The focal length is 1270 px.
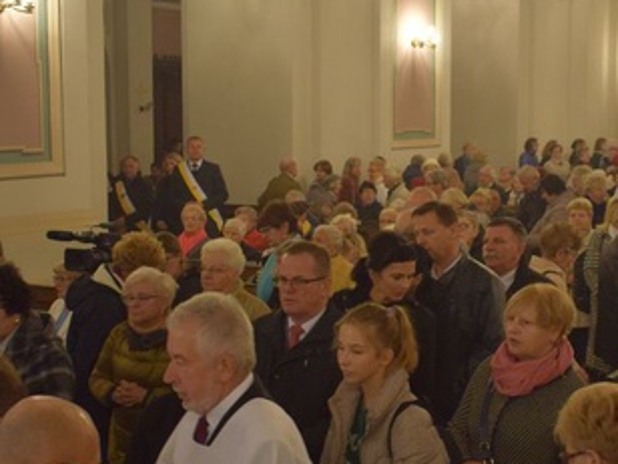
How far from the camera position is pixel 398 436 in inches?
152

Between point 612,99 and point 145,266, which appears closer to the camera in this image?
point 145,266

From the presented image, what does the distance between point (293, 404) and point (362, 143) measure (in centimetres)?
1086

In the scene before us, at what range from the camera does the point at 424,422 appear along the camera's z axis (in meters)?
3.86

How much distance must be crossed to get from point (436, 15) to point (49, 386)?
1250cm

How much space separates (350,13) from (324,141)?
1.55m

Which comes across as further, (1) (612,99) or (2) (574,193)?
(1) (612,99)

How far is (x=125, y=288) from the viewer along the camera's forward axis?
4901 mm

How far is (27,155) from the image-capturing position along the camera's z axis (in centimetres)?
1023

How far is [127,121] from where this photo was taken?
64.1ft

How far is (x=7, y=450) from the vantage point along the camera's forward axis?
2.50 meters

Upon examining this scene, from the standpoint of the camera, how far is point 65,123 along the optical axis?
10541 millimetres

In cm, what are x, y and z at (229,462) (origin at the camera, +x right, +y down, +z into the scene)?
(-20, 60, 332)

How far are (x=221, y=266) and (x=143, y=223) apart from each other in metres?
6.37

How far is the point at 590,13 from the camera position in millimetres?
21184

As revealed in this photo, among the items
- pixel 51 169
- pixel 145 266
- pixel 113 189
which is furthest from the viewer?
pixel 113 189

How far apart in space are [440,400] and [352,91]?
33.6 ft

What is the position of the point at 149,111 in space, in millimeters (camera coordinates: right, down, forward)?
(-2424, -1841, 19906)

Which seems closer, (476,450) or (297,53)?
(476,450)

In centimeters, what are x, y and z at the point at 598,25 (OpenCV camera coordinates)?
(497, -355, 2157)

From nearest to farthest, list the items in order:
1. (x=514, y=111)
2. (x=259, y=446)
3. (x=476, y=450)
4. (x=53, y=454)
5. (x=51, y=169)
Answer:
1. (x=53, y=454)
2. (x=259, y=446)
3. (x=476, y=450)
4. (x=51, y=169)
5. (x=514, y=111)

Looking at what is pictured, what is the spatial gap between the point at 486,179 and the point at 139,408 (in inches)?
371

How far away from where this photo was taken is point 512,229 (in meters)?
6.32
